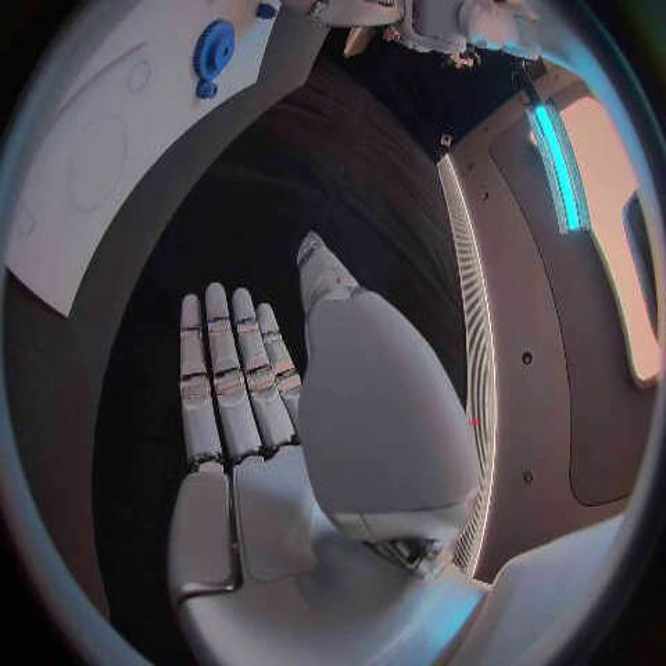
point column 182, row 160 depth from viewpoint (centimetres) = 16
